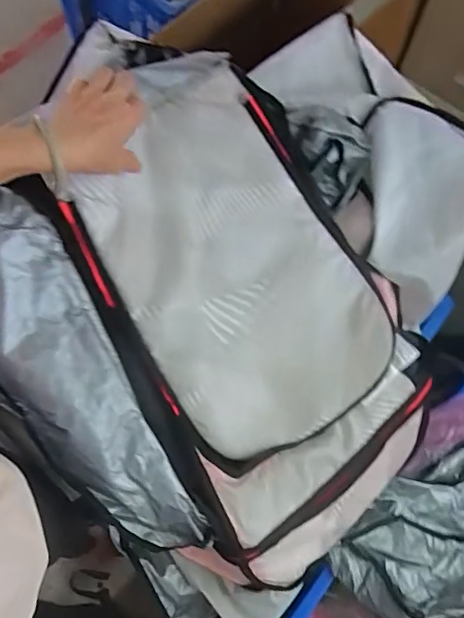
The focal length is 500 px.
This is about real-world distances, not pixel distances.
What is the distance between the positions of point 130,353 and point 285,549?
33.3 centimetres

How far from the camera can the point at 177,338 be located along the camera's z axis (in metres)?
0.614

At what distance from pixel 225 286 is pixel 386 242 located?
0.237 metres

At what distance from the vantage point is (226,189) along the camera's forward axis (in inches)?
25.71

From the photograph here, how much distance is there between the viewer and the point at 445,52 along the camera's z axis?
1.154m

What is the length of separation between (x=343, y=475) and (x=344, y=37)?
0.613 meters

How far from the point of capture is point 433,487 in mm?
824

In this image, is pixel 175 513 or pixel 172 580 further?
pixel 172 580

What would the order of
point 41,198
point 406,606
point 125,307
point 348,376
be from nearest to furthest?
point 41,198
point 125,307
point 348,376
point 406,606

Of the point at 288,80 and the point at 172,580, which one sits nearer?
the point at 172,580

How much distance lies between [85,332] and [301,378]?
28.3cm

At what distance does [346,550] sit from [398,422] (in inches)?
10.85

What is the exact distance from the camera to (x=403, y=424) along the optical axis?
68.0cm

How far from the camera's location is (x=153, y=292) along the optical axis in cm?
60.3

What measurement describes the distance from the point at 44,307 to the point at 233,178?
28.8cm

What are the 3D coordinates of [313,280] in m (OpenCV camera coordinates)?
(0.105, -0.033, 0.671)

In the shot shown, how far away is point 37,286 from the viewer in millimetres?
513

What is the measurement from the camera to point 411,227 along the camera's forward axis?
2.321ft

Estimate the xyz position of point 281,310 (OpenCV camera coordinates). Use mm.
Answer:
(64, 5, 659)

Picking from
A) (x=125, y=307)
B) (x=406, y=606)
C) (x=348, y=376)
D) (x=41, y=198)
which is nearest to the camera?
(x=41, y=198)

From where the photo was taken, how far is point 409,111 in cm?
72.7

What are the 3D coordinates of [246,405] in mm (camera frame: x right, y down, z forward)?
(19, 127, 635)

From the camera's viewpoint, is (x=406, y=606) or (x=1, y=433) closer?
(x=1, y=433)
